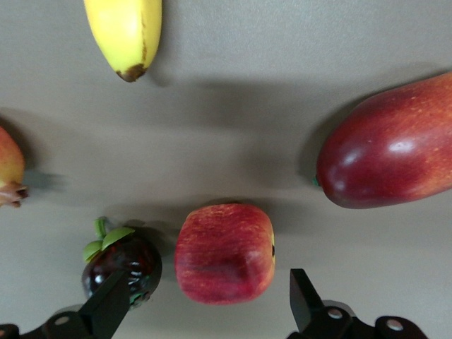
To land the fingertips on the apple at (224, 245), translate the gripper 0.8 cm to the right, 1.6 cm up and 0.9 cm forward.
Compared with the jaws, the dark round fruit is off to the left.
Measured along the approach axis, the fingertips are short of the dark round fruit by 3.7 cm.
